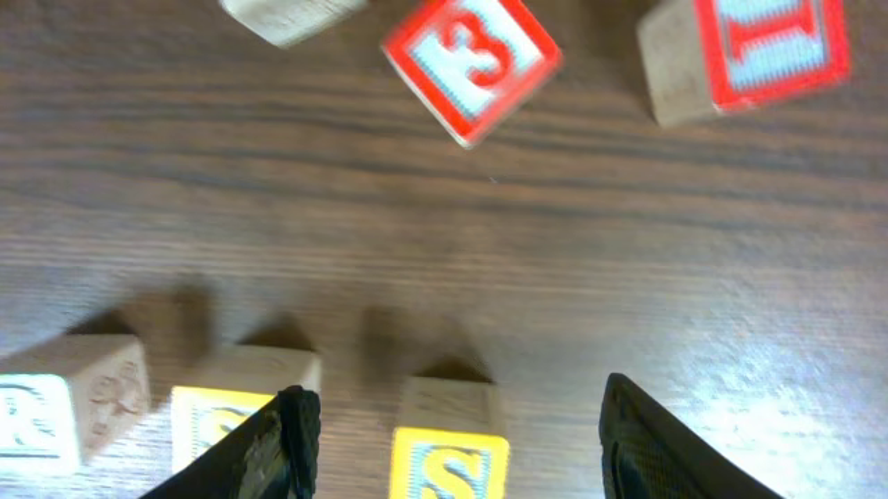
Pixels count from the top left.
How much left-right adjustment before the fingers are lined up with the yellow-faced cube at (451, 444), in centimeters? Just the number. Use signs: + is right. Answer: 0.3
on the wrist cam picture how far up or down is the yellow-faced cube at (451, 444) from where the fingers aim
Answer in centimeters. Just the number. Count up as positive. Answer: -2.7
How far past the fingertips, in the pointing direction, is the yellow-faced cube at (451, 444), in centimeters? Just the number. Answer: 1.4
